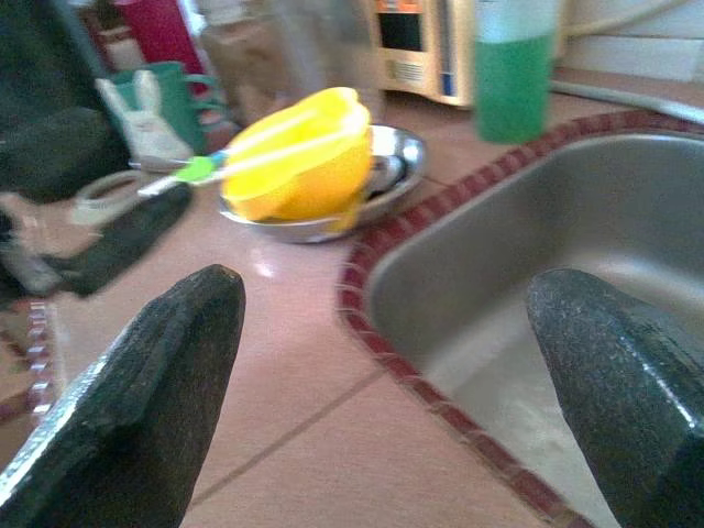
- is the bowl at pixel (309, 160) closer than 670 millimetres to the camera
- yes
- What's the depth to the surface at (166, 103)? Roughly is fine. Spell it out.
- four hundred nineteen millimetres
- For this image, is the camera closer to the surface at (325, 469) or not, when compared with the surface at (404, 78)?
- yes
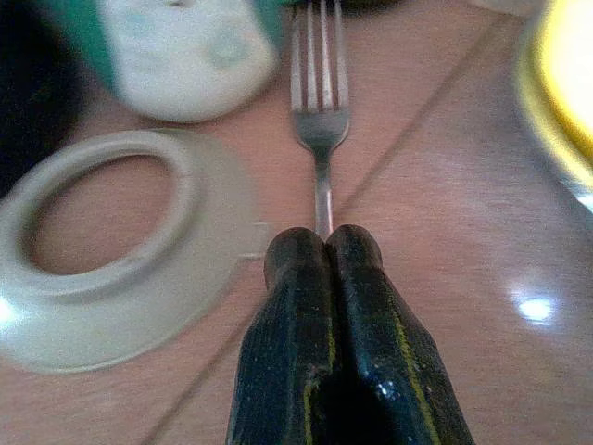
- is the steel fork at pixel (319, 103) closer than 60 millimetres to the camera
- no
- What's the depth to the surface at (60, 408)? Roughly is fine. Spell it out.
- one hundred millimetres
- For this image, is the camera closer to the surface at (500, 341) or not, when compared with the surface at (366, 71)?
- yes
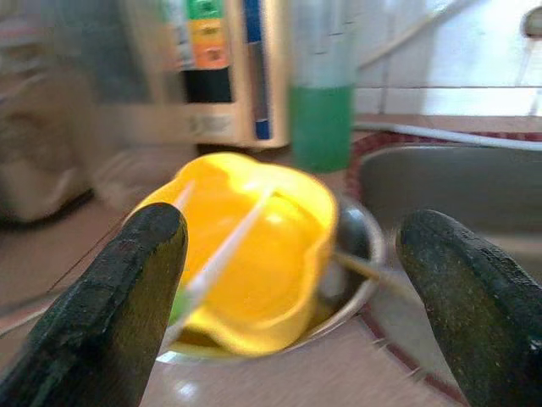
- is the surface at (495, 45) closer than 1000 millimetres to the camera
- yes
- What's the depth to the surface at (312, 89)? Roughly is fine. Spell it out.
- two hundred ninety-five millimetres
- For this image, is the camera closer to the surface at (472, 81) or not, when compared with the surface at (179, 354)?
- no
